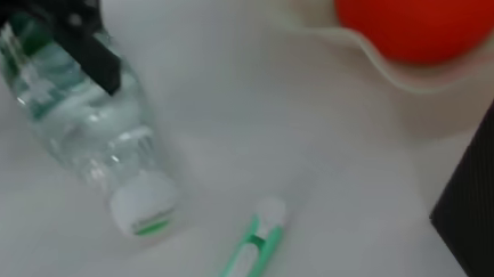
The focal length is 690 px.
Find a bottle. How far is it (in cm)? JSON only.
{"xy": [97, 132], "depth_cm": 31.7}
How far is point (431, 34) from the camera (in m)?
0.340
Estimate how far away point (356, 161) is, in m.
0.345
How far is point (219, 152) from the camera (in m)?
0.357
